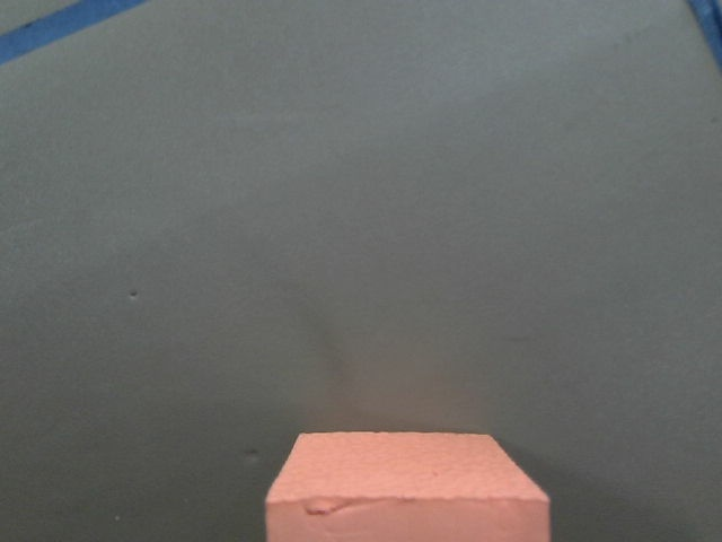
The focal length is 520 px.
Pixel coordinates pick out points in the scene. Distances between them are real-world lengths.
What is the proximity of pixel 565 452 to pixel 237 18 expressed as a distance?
0.591 ft

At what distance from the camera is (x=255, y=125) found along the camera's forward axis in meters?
0.176

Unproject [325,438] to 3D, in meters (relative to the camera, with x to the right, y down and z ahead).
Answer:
(-0.011, 0.051, 0.162)

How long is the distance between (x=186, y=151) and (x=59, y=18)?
66 mm

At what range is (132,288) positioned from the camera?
174 millimetres

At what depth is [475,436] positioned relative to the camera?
165 mm

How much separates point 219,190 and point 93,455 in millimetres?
96

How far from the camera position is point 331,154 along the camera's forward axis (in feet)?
0.575

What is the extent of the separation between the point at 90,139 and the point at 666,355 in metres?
0.203

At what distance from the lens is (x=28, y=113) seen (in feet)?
0.585

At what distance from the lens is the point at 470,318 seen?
0.562ft

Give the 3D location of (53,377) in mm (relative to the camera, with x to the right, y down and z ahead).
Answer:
(-101, 34, 172)

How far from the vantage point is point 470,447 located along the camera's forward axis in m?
0.150

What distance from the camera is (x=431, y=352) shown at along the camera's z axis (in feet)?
0.560

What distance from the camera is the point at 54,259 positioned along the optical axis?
0.574 feet

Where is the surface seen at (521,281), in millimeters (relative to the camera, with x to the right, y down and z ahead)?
(52, 2, 172)

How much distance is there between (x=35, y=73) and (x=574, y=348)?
0.667 feet

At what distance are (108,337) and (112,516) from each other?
0.058m
